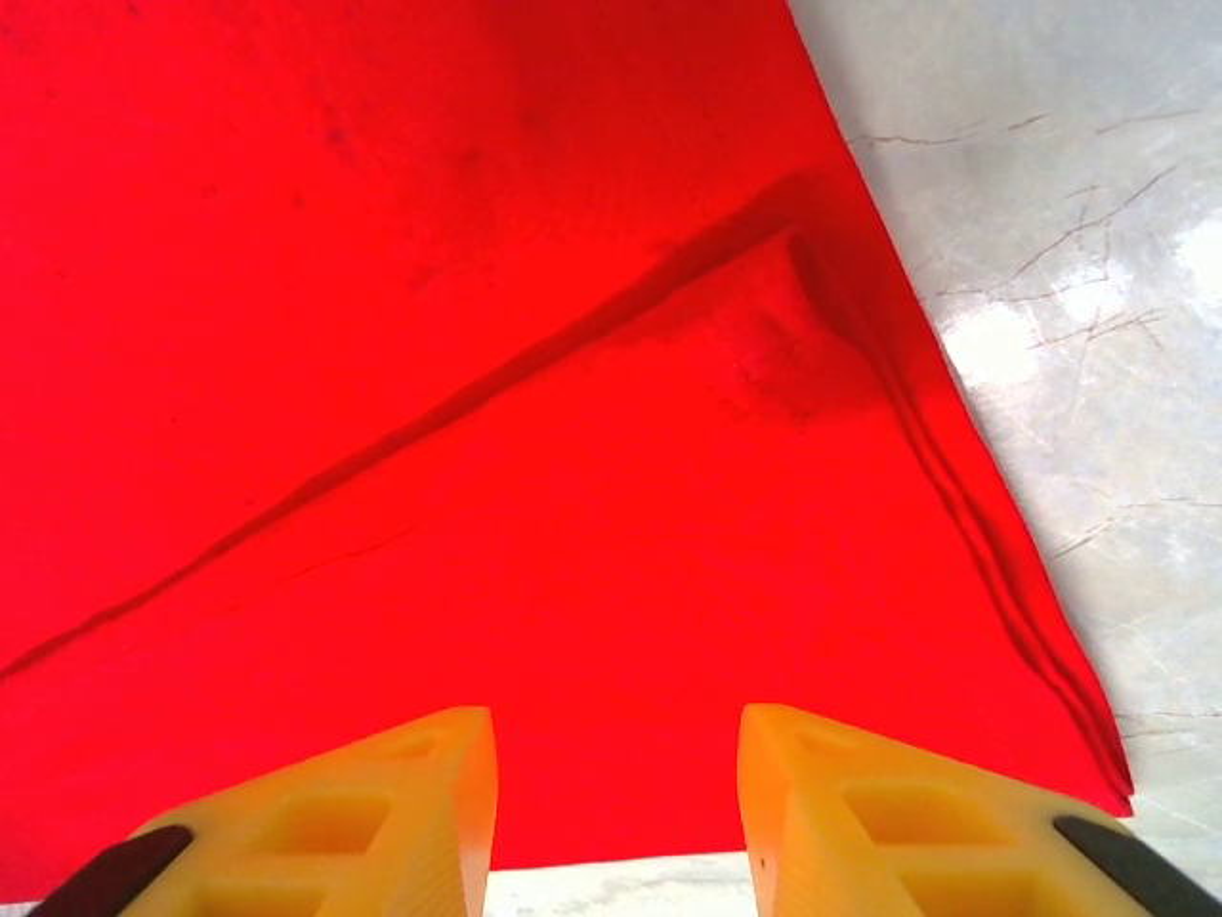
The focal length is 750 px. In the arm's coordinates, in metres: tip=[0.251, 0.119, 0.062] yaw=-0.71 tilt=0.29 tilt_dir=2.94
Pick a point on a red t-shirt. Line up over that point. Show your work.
Red t-shirt: pixel (476, 383)
Spot straight below the gripper: (686, 492)
Offset right in the image ≈ -0.039 m
Offset up in the image ≈ 0.018 m
Image right, in the arm's axes = (cos(yaw), sin(yaw)) = (cos(-0.71), sin(-0.71)) = (0.758, -0.652)
Image up, in the arm's axes = (-sin(yaw), cos(yaw)) = (0.652, 0.758)
Move = offset right × image right + offset up × image up = -0.039 × (0.758, -0.652) + 0.018 × (0.652, 0.758) = (-0.018, 0.039) m
New position = tip + move = (0.251, 0.119) + (-0.018, 0.039) = (0.233, 0.158) m
Distance to move = √((-0.018)² + 0.039²) = 0.043 m
Lined up before the move (within 0.02 m)? 0.043 ≥ 0.02, so no
